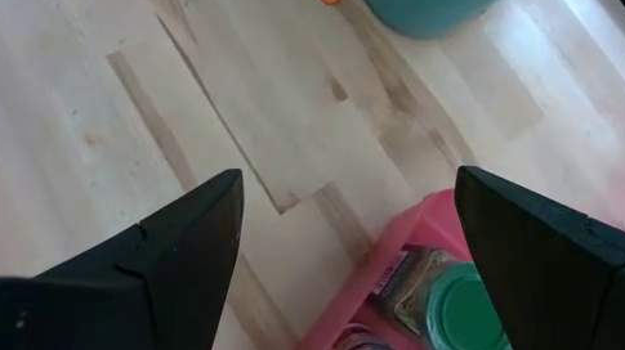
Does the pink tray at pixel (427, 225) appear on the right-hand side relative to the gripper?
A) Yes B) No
A
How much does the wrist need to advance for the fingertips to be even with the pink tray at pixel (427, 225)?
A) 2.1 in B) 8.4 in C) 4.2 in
C
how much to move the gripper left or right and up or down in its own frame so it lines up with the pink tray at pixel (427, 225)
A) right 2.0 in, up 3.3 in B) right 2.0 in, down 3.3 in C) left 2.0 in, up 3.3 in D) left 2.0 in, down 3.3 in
B
